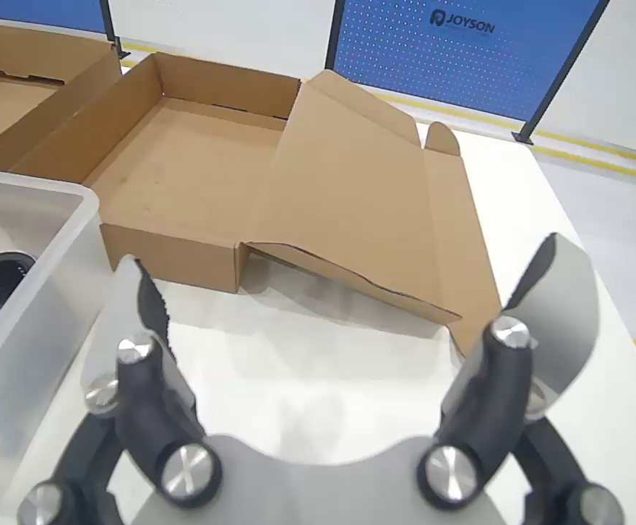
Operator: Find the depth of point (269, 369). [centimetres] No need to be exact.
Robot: 28 cm
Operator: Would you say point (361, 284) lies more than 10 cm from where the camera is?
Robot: Yes
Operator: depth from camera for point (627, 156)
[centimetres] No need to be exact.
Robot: 242 cm
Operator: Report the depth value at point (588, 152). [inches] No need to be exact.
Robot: 93 in
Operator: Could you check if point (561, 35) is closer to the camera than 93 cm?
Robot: No
